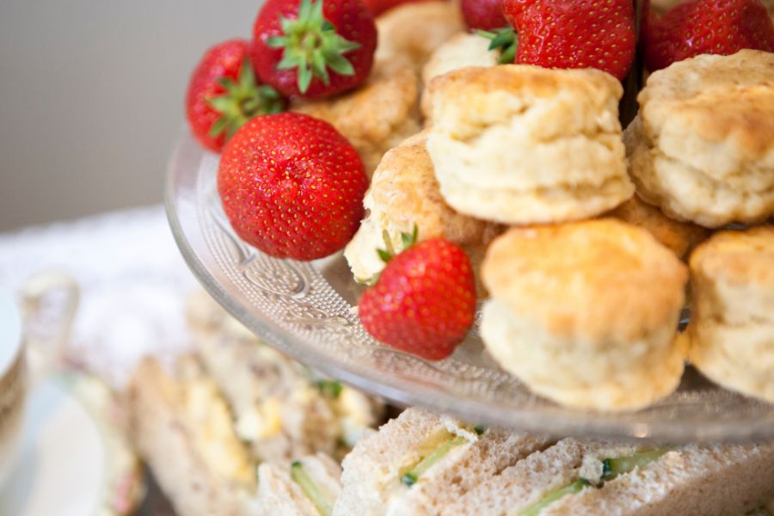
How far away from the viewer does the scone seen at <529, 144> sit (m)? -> 0.310 m.
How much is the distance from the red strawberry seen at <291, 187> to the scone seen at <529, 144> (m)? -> 0.081 m.
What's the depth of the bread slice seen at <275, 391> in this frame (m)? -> 0.458 m.
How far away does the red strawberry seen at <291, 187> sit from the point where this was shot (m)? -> 0.359 m.
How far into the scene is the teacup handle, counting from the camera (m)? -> 0.483 m.
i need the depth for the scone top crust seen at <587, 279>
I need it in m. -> 0.294 m.
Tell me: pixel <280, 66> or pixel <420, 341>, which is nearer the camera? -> Pixel <420, 341>.
